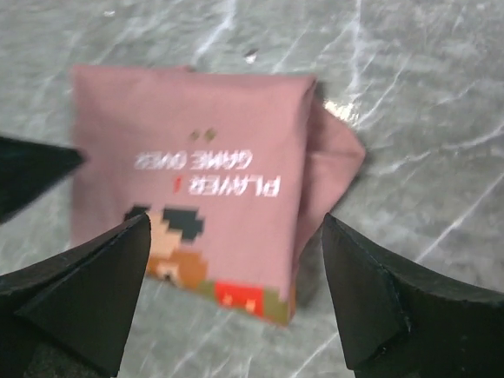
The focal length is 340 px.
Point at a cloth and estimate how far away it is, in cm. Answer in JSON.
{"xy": [236, 163], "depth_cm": 27.3}
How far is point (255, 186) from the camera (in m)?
0.27
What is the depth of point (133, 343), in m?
0.39
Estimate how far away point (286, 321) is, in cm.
25.6
